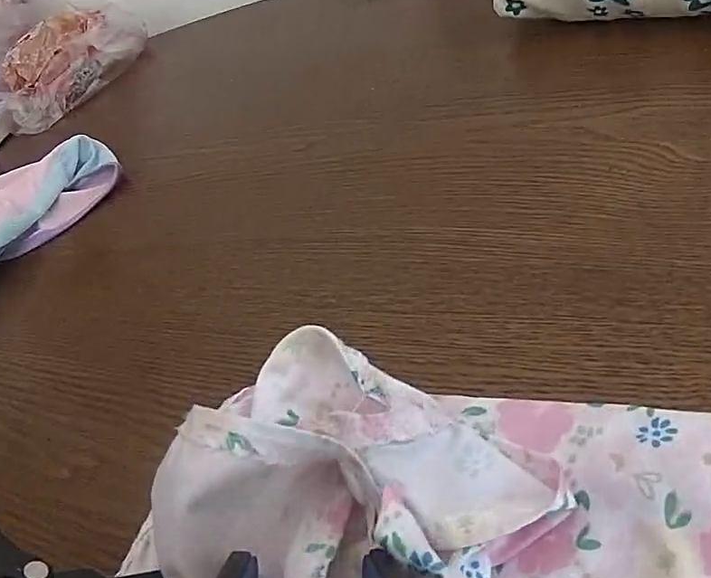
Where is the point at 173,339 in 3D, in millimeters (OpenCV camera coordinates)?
(-82, 22, 295)

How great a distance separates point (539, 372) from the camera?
209 mm

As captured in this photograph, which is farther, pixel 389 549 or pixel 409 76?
pixel 409 76

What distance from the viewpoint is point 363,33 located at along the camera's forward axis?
504mm

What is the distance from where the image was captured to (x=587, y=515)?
0.472 feet

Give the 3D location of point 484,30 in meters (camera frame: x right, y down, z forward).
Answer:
(0.088, -0.178, 0.431)

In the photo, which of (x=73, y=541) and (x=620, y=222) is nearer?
(x=73, y=541)

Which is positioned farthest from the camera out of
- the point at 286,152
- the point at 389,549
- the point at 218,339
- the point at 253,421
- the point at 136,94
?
the point at 136,94

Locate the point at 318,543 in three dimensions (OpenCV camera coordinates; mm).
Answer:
(-8, 54, 136)

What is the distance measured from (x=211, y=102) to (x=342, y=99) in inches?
5.54

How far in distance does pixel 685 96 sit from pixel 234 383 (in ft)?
0.826

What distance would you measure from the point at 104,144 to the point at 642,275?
1.552 feet

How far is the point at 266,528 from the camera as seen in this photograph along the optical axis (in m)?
0.142

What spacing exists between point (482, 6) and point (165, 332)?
336 millimetres

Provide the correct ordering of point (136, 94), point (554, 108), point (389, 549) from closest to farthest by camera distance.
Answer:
point (389, 549), point (554, 108), point (136, 94)

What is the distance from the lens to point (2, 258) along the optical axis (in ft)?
1.483

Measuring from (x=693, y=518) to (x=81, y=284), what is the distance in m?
0.341

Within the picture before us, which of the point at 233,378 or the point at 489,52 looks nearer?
the point at 233,378

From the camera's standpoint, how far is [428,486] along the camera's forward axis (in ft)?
0.466

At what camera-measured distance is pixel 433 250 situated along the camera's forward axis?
274 millimetres

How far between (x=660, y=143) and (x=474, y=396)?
0.163 meters

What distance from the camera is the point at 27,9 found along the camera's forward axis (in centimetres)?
83.8

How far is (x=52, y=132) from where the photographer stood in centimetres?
67.2
